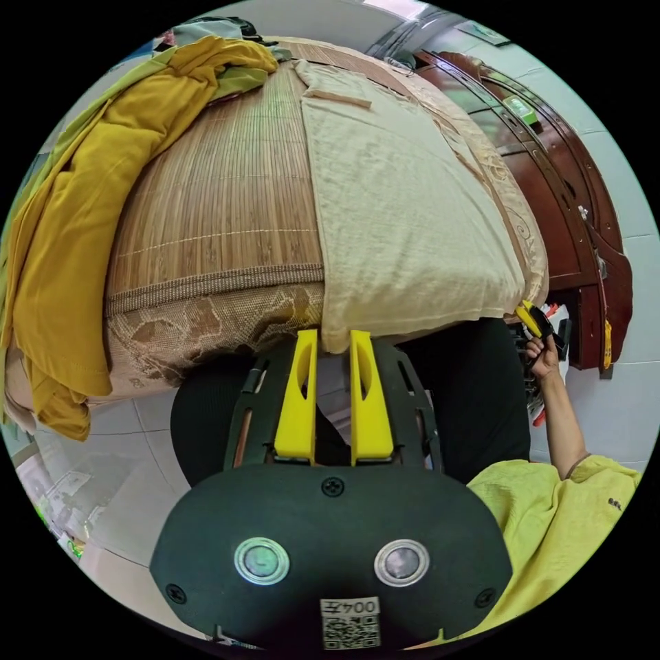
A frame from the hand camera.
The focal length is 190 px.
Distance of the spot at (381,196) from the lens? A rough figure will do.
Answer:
22 cm
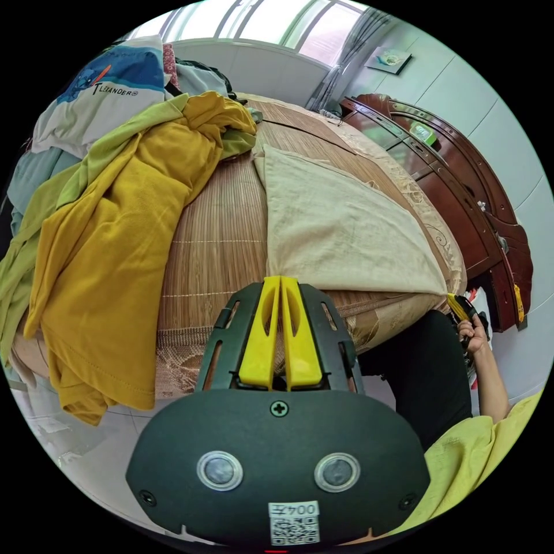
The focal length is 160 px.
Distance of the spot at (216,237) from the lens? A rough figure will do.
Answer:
23 cm
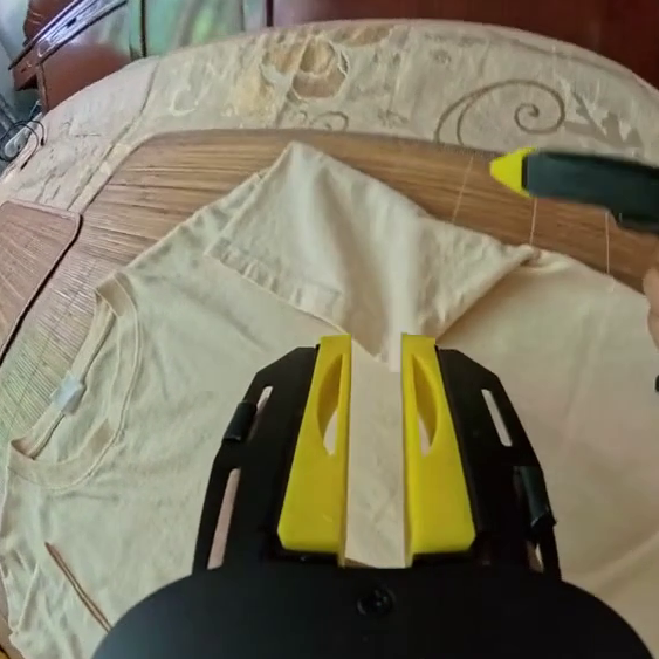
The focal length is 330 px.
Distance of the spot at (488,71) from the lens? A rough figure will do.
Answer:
33 cm
